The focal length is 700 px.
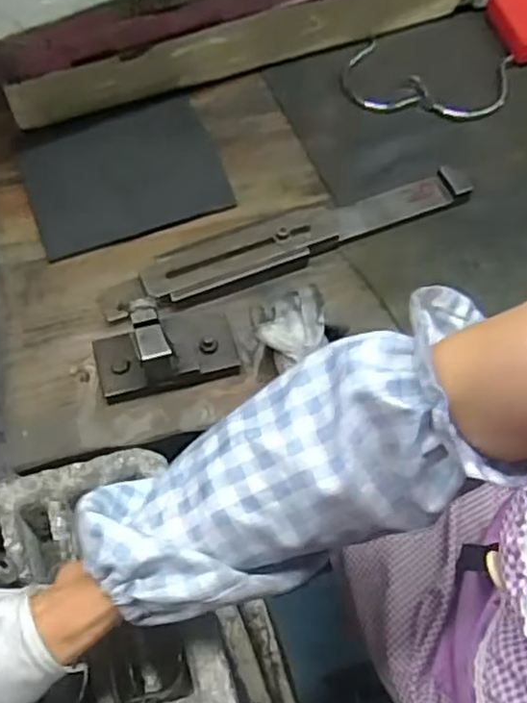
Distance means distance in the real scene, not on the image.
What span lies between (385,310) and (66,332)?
12.67 inches

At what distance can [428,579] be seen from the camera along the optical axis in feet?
2.039

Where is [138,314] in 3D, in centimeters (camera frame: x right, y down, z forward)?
(-11.3, -2.6, 63.9)

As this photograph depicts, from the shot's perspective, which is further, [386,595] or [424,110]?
[424,110]

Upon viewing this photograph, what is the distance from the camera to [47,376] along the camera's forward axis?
68.6 centimetres

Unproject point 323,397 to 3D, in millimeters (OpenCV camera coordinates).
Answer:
(32, 29, 394)

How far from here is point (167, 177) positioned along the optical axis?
32.40 inches

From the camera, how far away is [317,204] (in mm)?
816

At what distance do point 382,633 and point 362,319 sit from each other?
1.008 ft

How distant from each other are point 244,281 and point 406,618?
0.364 m

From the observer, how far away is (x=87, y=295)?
73.4 cm

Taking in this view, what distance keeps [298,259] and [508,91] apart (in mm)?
355

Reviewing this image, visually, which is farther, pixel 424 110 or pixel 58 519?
pixel 424 110

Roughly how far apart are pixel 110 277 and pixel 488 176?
42.6cm

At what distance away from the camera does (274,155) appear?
855mm

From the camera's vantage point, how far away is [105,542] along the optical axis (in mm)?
364

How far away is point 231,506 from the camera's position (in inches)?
15.04

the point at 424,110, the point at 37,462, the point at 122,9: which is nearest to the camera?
the point at 37,462

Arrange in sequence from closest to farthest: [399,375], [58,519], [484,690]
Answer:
[484,690], [399,375], [58,519]

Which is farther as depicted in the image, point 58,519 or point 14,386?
point 14,386

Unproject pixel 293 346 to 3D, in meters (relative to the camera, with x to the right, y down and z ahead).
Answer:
(0.026, 0.002, 0.647)

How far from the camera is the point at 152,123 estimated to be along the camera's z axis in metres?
0.857

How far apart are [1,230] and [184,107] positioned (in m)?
0.261
